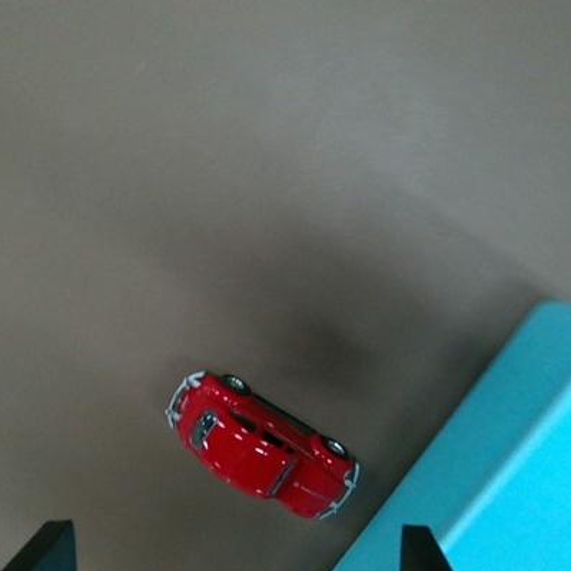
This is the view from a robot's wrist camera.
What's the physical length of the toy seen at <258, 448> (mm)?
114 mm
I want to know how far the toy seen at <258, 448> is from the camera. (in mm)
291 mm
Does the toy seen at <258, 448> surpass 26 mm in width?
yes
